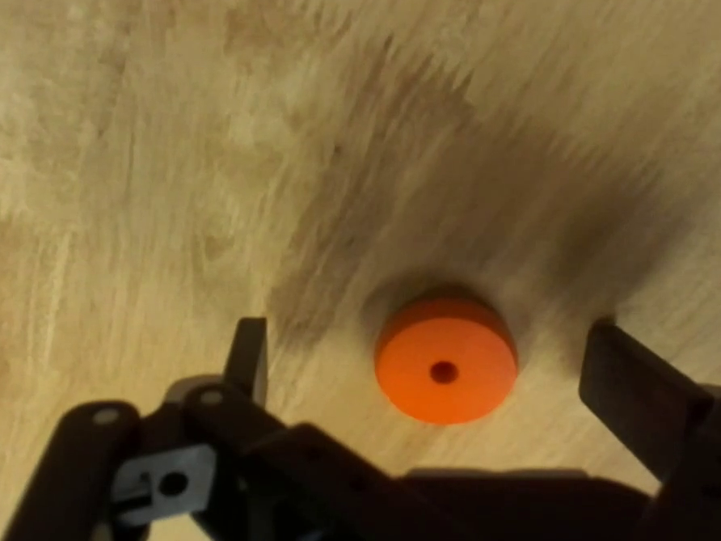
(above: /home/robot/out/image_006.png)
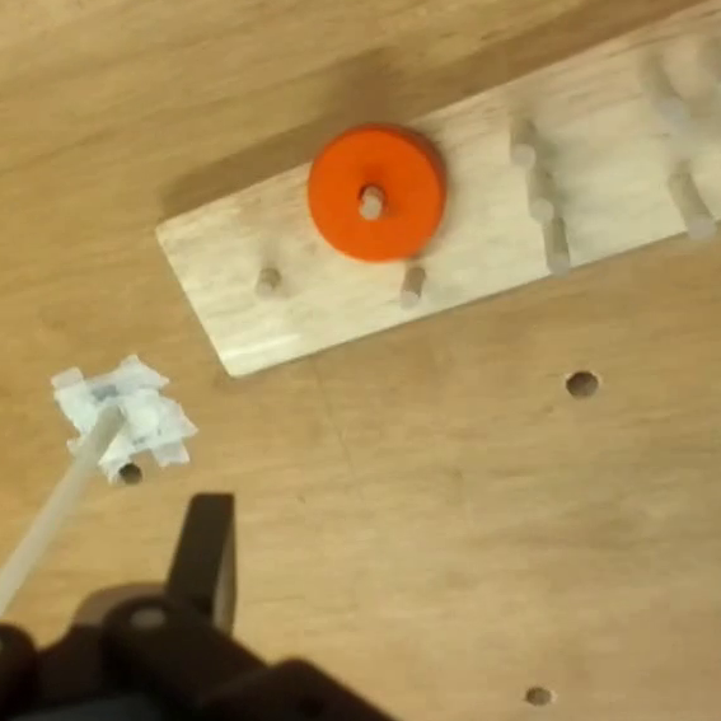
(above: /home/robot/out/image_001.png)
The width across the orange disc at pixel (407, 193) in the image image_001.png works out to 4 centimetres.
